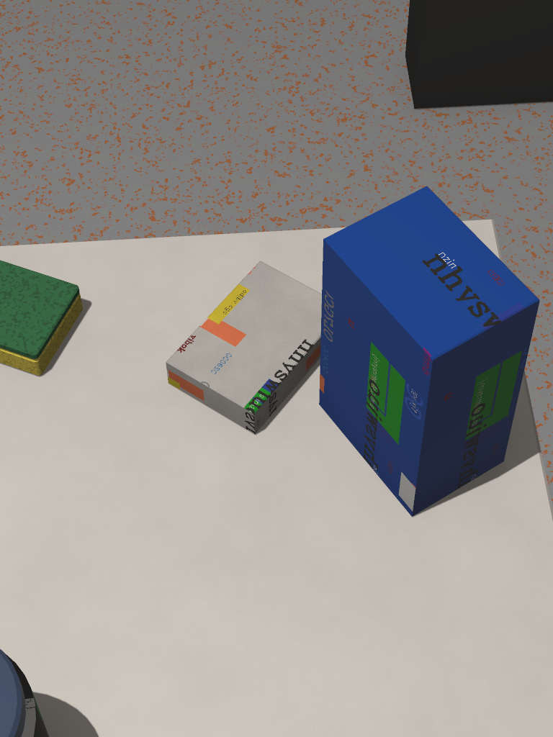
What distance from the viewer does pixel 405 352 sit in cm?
73.0

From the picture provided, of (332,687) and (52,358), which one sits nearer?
(332,687)

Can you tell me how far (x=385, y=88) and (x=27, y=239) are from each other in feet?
1.92

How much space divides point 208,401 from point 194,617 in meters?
0.14

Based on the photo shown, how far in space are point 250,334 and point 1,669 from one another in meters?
0.29

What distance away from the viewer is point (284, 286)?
904 mm

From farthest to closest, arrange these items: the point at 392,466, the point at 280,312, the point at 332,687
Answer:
the point at 280,312 → the point at 392,466 → the point at 332,687

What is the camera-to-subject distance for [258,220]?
199.0 cm

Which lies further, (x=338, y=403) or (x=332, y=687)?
(x=338, y=403)

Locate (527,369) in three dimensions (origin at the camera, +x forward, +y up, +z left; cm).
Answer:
(183.6, -0.1, -32.3)

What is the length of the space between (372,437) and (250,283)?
0.14 metres

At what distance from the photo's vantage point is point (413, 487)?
2.650 feet

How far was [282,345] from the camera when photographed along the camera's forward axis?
34.53 inches

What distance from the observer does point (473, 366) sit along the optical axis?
0.74m

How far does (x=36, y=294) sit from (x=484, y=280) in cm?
30.8

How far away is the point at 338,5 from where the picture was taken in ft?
7.39

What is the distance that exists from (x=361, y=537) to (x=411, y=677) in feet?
0.29

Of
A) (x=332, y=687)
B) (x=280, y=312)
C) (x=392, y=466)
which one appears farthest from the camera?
(x=280, y=312)

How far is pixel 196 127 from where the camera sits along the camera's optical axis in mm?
2099

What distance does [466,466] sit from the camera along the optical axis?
826 mm

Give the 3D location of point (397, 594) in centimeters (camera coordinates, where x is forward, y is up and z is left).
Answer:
(80.3, -12.7, -6.8)

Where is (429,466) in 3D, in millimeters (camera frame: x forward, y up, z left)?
(795, -54, -85)

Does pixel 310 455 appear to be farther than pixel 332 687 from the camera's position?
Yes
